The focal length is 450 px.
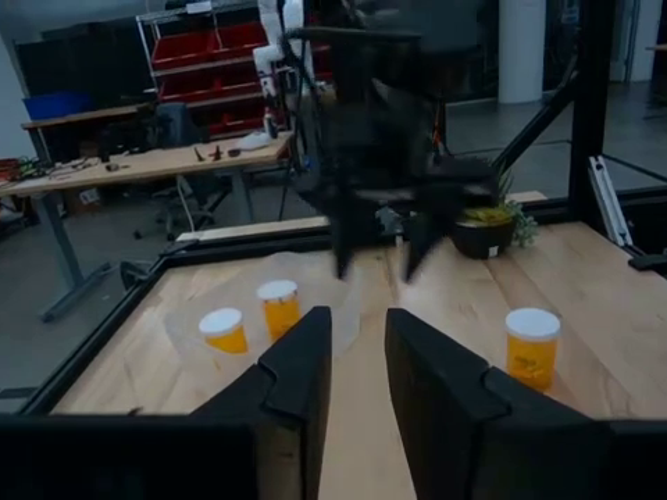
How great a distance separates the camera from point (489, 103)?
5378 millimetres

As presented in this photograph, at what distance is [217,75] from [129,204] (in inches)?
63.43

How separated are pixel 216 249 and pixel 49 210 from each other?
231.2 cm

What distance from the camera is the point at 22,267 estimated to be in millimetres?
3336

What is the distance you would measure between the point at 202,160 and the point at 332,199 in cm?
193.0

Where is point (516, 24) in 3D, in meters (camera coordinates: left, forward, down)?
(-2.010, 4.983, -2.488)

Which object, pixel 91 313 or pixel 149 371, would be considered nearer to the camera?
pixel 149 371

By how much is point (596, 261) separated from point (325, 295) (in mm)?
389

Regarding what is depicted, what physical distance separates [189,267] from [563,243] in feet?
2.064

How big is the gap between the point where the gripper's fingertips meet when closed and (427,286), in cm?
54.0

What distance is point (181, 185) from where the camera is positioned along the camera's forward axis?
3059mm

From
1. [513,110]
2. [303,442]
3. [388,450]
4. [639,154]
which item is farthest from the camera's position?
[513,110]

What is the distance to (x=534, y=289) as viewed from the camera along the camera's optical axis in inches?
23.27

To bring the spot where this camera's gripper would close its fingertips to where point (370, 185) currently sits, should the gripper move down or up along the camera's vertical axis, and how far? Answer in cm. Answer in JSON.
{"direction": "up", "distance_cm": 7.6}

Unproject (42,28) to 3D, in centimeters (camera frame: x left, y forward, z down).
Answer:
(254.0, 384.8, -193.3)

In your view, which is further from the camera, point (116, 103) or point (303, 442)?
point (116, 103)

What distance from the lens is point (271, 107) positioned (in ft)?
8.691

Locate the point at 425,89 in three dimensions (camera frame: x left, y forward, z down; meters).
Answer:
(-0.074, 0.364, -0.129)

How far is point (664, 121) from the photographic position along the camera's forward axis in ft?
14.383

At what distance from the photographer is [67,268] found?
2.722m

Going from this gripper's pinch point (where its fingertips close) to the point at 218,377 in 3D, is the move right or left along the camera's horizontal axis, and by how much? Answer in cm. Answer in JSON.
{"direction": "left", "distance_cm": 11.9}

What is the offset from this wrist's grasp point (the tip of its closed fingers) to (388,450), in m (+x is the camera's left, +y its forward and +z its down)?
(-0.039, 0.271, 0.151)

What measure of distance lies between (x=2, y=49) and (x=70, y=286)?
98.57 inches

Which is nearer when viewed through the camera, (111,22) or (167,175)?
(167,175)

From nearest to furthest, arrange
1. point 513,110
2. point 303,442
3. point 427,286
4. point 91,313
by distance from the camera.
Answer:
point 303,442
point 427,286
point 91,313
point 513,110

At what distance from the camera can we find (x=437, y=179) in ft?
1.168

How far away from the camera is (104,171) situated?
2.269 meters
